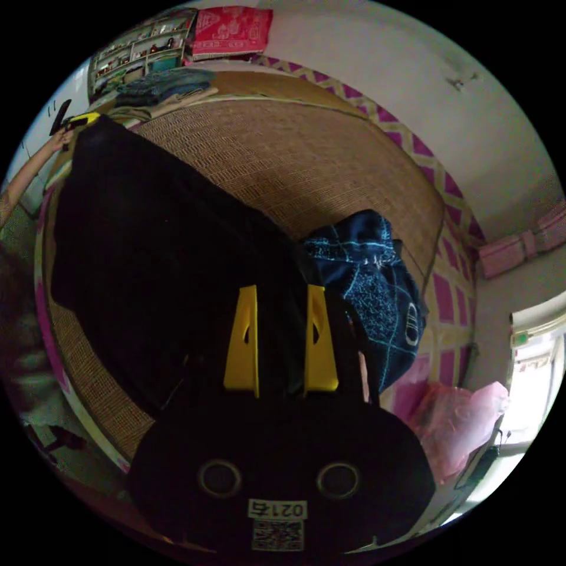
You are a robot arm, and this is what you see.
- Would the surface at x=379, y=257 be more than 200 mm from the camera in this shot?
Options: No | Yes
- Yes
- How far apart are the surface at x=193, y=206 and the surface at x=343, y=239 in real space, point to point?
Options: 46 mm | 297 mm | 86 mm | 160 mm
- 297 mm
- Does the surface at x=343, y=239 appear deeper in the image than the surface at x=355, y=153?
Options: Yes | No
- No
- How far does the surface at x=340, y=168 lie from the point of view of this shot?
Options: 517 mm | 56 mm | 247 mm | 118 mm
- 517 mm
